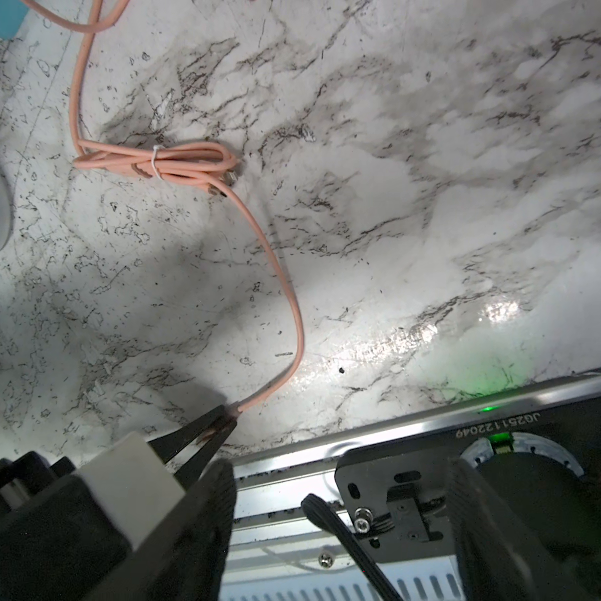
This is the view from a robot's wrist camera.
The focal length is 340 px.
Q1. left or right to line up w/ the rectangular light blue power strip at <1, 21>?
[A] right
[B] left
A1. B

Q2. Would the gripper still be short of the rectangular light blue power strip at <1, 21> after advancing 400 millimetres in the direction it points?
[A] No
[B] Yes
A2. A

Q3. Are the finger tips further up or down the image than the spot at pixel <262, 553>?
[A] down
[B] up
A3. B

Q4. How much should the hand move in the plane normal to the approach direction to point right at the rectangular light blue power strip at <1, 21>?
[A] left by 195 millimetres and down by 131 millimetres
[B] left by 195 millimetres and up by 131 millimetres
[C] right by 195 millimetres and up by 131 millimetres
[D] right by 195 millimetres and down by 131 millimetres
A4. B

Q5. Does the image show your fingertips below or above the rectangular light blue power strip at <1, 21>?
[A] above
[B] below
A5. B

